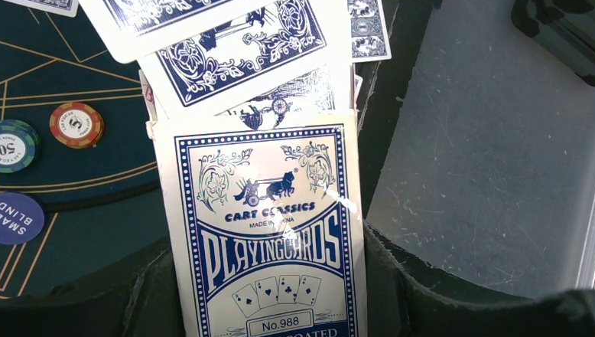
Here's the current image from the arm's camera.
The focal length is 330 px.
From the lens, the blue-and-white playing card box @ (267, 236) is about 10.6 cm away.
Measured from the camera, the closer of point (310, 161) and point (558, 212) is point (310, 161).
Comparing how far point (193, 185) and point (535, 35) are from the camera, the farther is point (535, 35).
